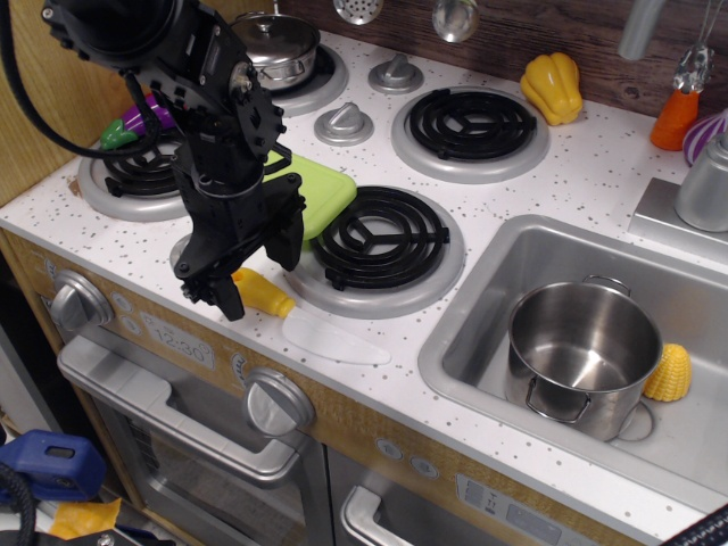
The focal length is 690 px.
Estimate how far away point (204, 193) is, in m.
0.375
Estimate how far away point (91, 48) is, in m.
0.256
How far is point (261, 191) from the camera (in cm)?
40.0
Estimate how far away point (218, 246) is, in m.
0.408
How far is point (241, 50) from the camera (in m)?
0.323
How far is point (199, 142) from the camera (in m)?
0.356
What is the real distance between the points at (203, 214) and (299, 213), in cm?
6.3
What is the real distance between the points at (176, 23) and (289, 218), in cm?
19.8
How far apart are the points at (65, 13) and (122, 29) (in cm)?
1.9
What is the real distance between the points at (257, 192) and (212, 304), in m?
0.097
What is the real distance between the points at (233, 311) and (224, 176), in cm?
10.2
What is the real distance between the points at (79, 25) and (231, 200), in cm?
14.3
